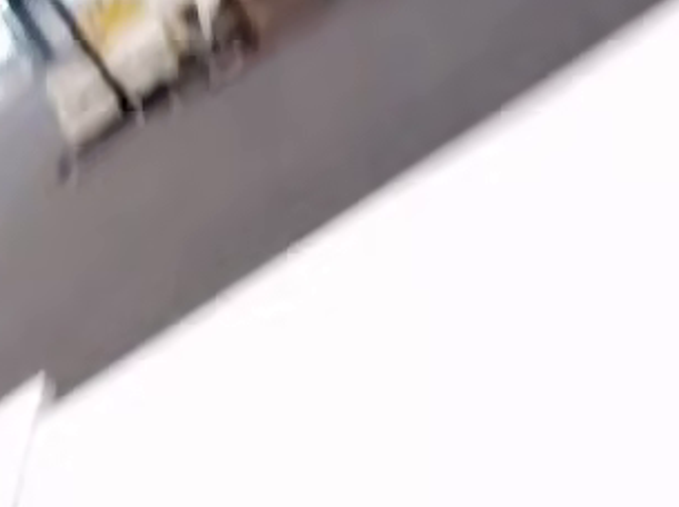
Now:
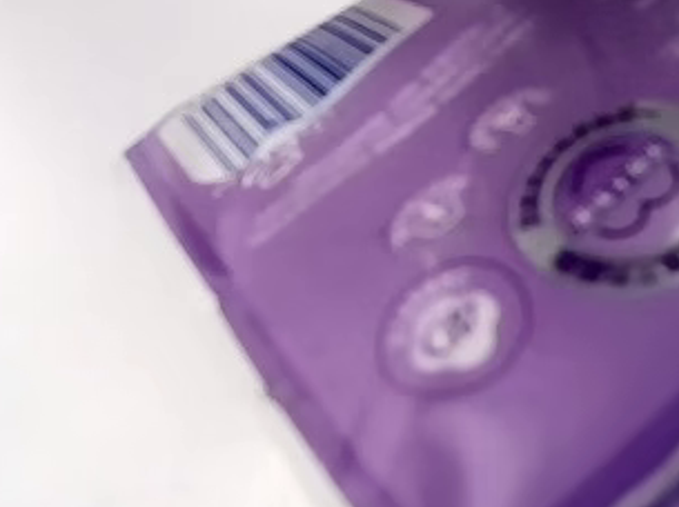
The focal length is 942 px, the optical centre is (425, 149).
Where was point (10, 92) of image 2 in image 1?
[538, 279]
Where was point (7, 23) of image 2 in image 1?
[517, 197]
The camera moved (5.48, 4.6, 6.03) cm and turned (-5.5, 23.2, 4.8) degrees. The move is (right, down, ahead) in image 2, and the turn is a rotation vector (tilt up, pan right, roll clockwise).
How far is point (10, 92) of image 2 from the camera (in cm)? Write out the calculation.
Same point in image 1: (538, 279)
Lens distortion: too large to triangulate
Depth by eye ≈ 36.2 cm
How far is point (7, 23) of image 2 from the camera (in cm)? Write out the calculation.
Same point in image 1: (517, 197)
Lens distortion: too large to triangulate
Depth by eye ≈ 43.2 cm
